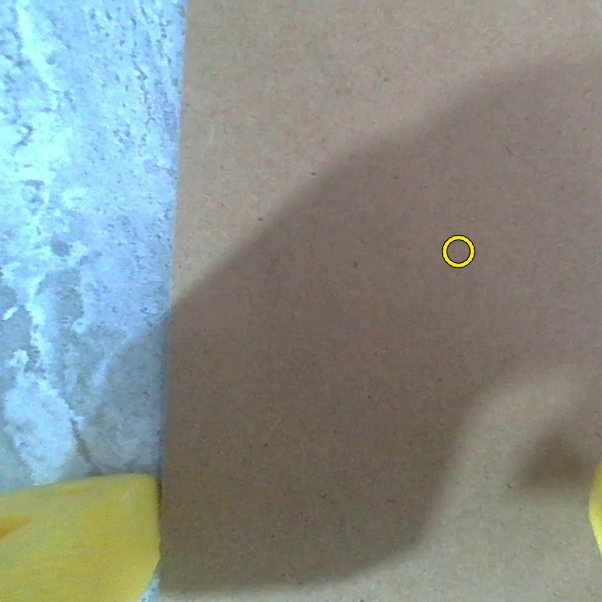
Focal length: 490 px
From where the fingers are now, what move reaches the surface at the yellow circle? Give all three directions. right 1.7 centimetres, up 3.9 centimetres, forward 2.2 centimetres
